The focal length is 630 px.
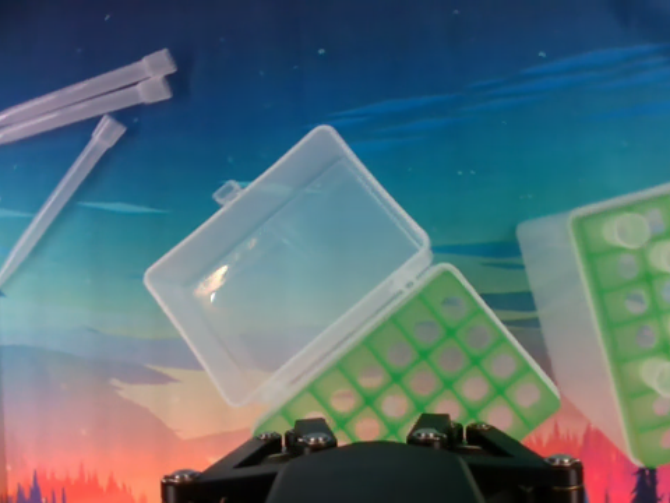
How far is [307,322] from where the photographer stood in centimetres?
42.7

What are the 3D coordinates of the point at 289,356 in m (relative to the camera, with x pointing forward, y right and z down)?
(0.428, -0.031, 0.071)

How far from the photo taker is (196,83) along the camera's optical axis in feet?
1.405

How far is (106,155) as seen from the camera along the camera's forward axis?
43.2cm

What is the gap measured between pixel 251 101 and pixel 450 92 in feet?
0.434

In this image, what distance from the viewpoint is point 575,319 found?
32.1 cm

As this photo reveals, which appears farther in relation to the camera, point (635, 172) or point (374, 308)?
point (635, 172)

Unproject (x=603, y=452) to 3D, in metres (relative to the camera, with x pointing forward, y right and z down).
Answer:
(0.421, 0.184, 0.137)

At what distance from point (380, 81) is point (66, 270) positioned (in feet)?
0.801

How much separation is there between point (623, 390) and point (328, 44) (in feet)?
0.921

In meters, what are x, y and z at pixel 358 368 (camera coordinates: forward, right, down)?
(0.292, 0.011, 0.054)

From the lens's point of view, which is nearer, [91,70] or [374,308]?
[374,308]

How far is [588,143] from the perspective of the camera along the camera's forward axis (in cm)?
41.6

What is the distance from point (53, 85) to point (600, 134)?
0.365 meters

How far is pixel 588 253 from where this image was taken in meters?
0.288

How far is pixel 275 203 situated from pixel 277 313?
7.6 centimetres

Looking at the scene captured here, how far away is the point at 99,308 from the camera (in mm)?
435

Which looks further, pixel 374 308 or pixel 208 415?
pixel 208 415

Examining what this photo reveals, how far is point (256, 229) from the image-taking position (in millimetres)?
425

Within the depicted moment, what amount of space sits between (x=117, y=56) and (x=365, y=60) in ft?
0.534

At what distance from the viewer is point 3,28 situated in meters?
0.433
